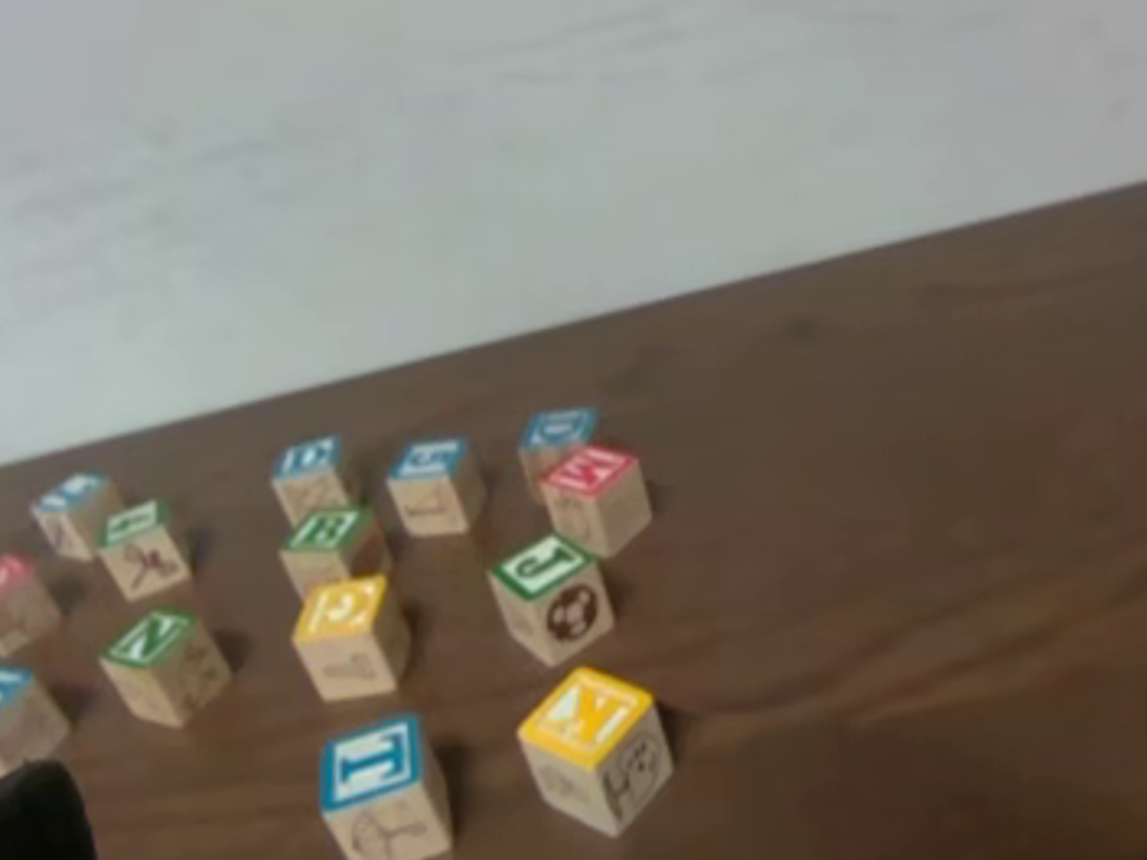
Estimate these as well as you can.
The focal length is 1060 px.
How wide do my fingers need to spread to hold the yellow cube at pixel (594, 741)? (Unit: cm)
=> 4.3 cm
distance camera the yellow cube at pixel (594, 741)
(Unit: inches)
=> 11.6 in
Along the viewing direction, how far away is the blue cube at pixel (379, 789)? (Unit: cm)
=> 29.8 cm
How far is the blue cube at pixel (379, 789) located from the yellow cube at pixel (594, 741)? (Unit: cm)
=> 6.2 cm
